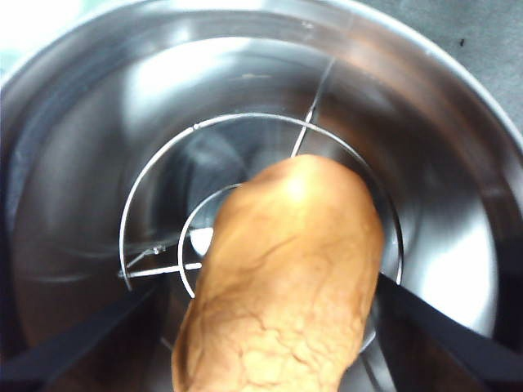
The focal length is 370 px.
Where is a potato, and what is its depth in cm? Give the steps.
Position in the image: (276, 314)
Endpoints: (203, 262), (370, 305)
Span in the image = √((370 − 203)² + (305 − 262)²) = 172 px
Real span ≈ 4.5 cm
Depth = focal length × real span ÷ span in the image = 370 × 4.5 ÷ 172 = 9.7 cm
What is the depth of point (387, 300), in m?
0.103
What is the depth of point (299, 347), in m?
0.090
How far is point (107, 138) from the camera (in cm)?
12.0
